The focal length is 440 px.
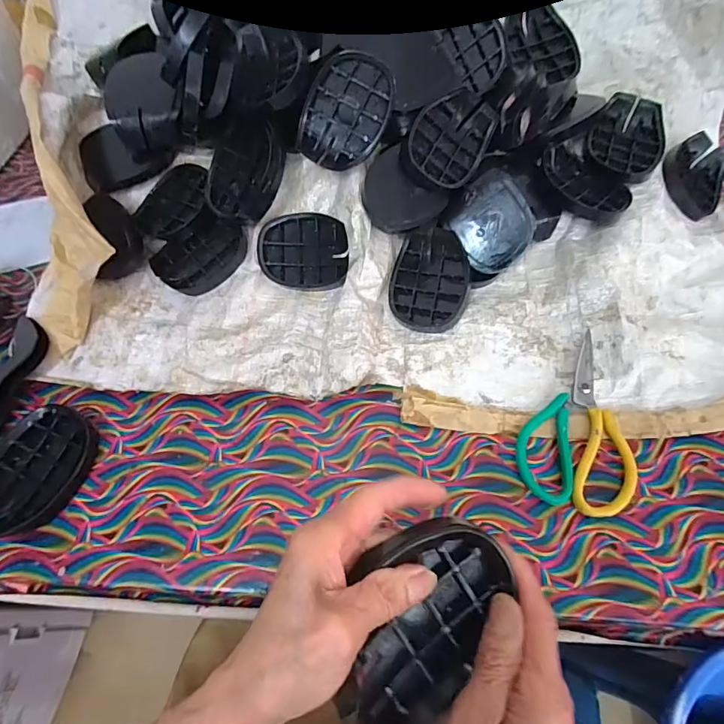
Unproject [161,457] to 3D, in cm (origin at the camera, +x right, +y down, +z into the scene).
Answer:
(-19.8, 9.4, 43.8)

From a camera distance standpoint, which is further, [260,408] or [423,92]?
[423,92]

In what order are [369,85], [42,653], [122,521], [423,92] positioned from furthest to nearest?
[42,653]
[423,92]
[369,85]
[122,521]

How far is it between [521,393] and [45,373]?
0.505 m

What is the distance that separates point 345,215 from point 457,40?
260 millimetres

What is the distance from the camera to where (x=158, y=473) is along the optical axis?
0.429 meters

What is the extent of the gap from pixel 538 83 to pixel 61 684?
51.95 inches

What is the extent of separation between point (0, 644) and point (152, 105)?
86.4 cm

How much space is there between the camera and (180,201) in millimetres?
566

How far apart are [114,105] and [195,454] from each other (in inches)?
16.97

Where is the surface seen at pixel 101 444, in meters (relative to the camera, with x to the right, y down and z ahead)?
(-0.259, 0.082, 0.441)

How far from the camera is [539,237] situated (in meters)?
0.543

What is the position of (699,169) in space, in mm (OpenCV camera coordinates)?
(450, -257, 593)

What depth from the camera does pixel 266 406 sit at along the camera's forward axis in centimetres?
46.1

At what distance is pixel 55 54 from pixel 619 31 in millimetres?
797

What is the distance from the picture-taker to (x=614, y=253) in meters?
0.501

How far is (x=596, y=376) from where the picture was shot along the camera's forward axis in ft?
1.521

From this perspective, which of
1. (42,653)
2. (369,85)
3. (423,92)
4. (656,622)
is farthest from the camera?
(42,653)

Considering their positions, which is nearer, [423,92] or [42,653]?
[423,92]

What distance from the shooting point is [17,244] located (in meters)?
0.597

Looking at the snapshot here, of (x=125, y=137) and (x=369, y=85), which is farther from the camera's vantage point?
(x=125, y=137)

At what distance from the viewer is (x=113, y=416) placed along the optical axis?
45.9cm

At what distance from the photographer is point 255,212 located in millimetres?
530
